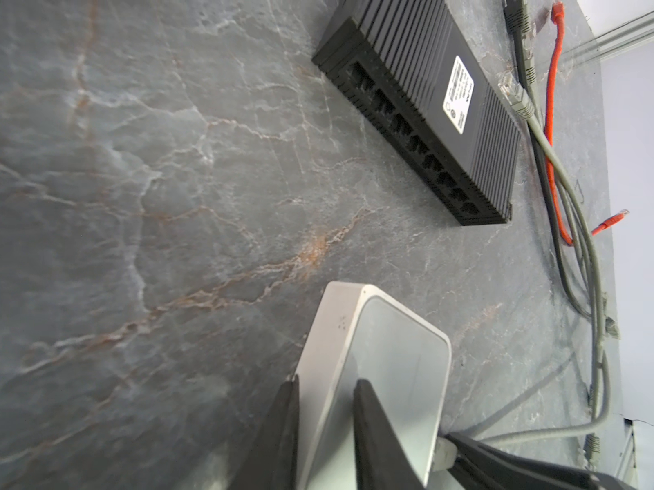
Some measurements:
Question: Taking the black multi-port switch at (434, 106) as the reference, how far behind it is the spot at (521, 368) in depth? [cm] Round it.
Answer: 11 cm

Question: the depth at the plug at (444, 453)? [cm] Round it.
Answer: 15 cm

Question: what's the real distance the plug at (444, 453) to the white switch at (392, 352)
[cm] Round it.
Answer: 8 cm

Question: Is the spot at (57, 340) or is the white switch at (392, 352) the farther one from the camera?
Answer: the white switch at (392, 352)

